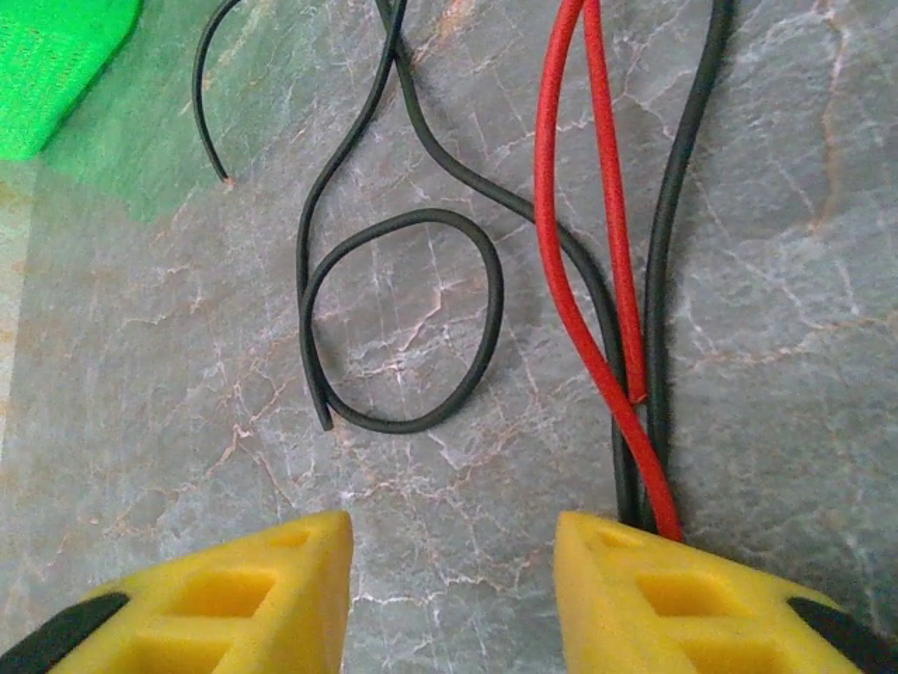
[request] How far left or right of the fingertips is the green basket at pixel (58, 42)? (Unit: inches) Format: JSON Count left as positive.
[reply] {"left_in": 9.4}
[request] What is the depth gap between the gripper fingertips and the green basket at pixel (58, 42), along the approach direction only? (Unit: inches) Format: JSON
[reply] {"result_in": 11.8}
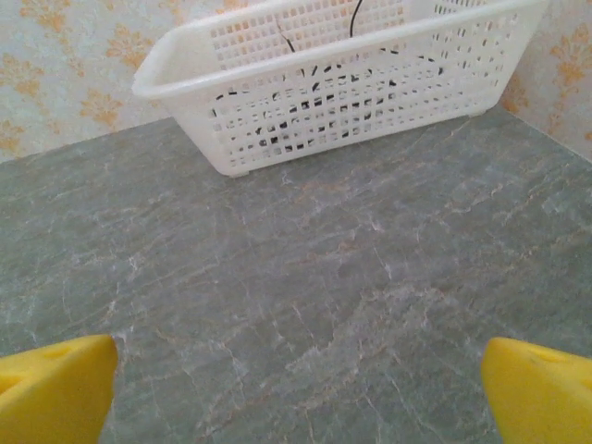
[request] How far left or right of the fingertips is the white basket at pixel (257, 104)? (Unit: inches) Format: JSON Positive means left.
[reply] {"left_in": 1.3}
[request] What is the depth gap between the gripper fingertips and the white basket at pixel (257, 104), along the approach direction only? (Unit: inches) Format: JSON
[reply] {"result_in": 8.7}
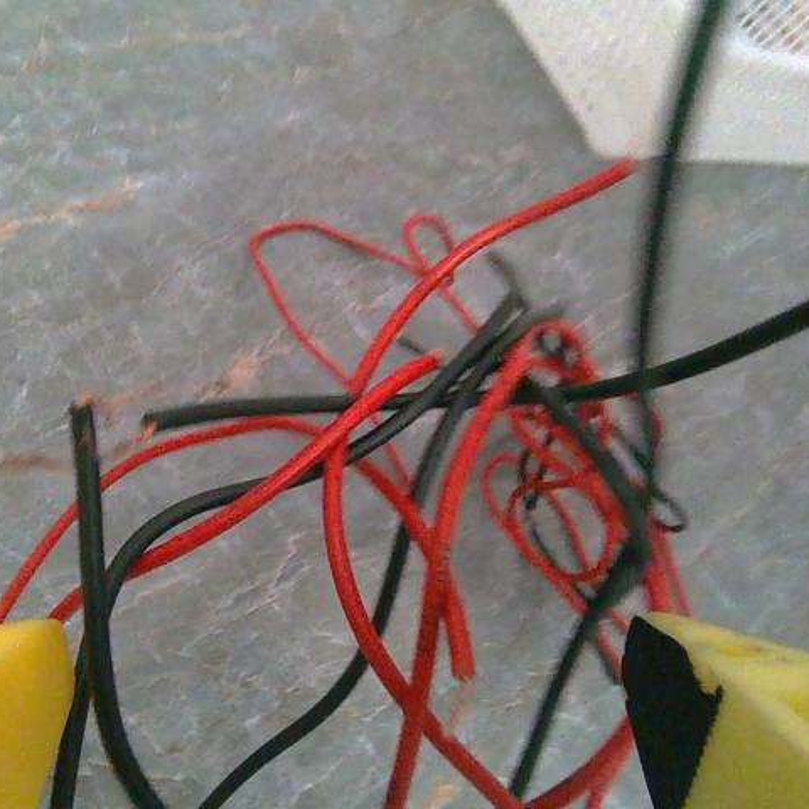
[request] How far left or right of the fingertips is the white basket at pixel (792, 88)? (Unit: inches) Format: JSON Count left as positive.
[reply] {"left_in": -10.2}
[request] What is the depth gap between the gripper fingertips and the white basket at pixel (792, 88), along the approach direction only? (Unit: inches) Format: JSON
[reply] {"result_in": 14.0}
